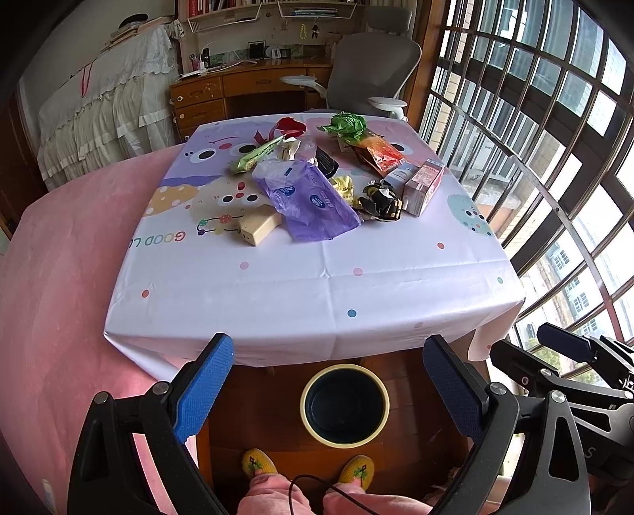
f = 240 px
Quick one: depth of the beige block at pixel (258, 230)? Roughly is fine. 0.32 m
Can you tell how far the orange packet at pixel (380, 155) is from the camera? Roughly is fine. 0.45 m
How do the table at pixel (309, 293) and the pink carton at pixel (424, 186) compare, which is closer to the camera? the table
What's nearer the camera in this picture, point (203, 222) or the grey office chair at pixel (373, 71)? point (203, 222)
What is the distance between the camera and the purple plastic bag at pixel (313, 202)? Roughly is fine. 0.33 m
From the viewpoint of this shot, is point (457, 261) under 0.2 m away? no
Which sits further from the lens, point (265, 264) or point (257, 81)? point (257, 81)
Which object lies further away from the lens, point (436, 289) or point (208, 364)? point (436, 289)
